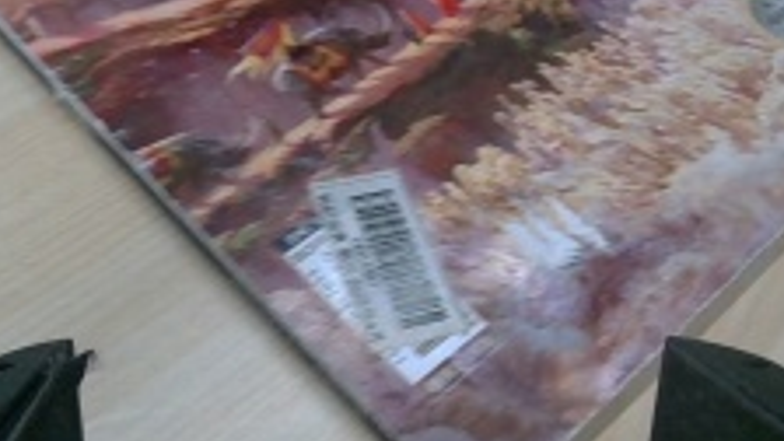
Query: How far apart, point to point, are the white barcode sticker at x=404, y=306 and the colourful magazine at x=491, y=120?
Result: Approximately 2.1 inches.
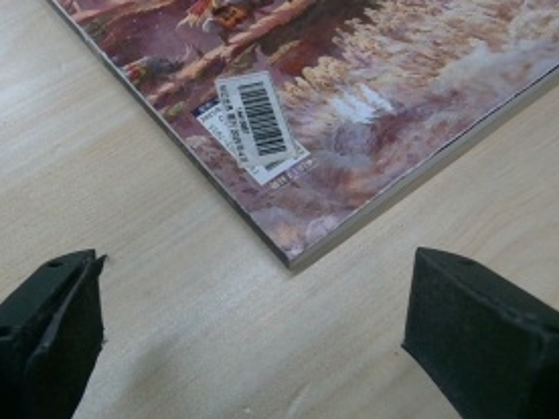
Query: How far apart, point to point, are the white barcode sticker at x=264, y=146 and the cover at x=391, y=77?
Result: Approximately 2.1 inches.
